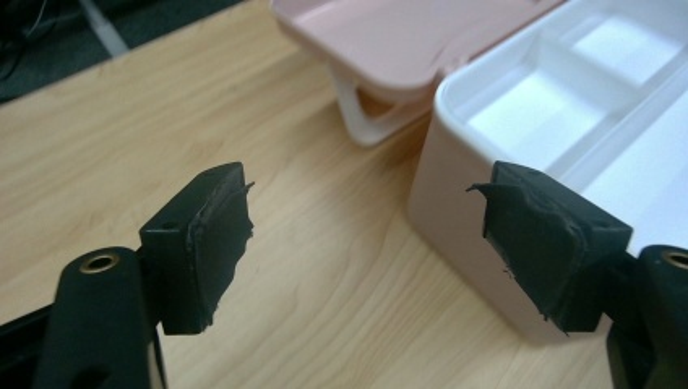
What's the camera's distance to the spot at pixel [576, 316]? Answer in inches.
~3.0 in
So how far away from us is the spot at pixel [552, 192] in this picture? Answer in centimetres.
~8.4 cm
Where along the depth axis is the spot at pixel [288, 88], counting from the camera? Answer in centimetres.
~37.4 cm
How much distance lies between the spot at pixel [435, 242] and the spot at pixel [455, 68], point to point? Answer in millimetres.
~124 mm
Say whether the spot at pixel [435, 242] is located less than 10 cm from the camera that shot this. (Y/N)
N
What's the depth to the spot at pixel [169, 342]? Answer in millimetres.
~242 mm
